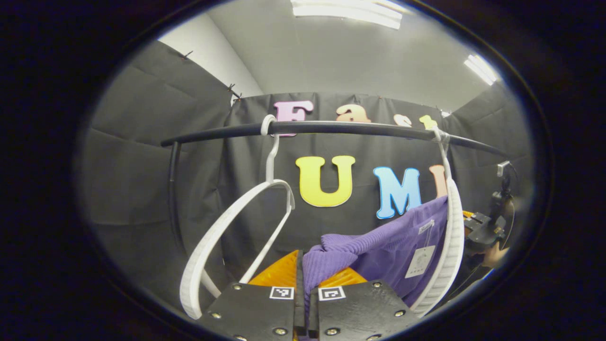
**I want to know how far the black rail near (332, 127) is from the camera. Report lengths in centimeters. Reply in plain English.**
The black rail near (332, 127) is at a depth of 17.2 centimeters.

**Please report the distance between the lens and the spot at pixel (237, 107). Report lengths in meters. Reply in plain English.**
The depth of the spot at pixel (237, 107) is 1.061 meters.

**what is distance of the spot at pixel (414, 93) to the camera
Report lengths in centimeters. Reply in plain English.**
Relative to the camera, the spot at pixel (414, 93) sits at a depth of 161.9 centimeters.

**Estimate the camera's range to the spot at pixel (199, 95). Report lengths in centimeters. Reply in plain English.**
Relative to the camera, the spot at pixel (199, 95) sits at a depth of 71.9 centimeters.

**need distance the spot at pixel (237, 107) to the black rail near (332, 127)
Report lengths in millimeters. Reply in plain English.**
The real-world distance between the spot at pixel (237, 107) and the black rail near (332, 127) is approximately 1189 millimeters.

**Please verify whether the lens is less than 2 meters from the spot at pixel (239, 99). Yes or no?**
yes

